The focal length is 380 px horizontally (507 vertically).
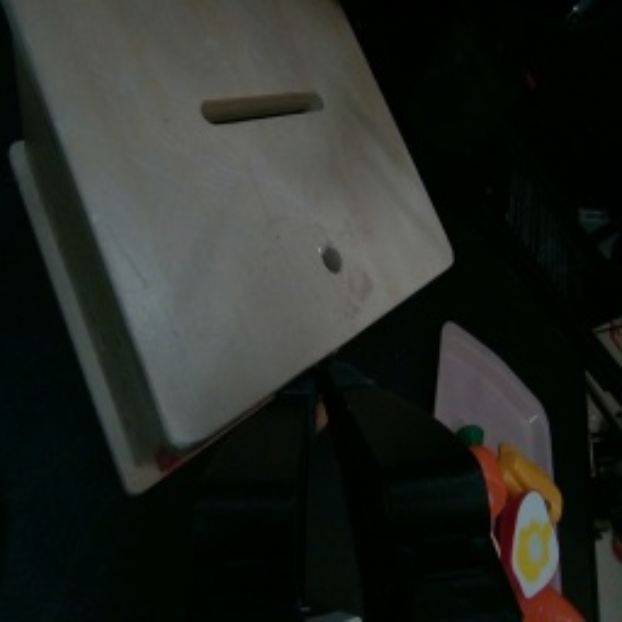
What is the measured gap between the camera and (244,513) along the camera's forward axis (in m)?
0.070

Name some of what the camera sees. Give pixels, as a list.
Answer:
- slotted panel (219, 222)

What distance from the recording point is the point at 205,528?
6.9 centimetres

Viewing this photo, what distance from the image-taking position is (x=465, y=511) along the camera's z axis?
71mm

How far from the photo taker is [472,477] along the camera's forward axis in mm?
72

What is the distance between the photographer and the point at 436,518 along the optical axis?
0.071 metres
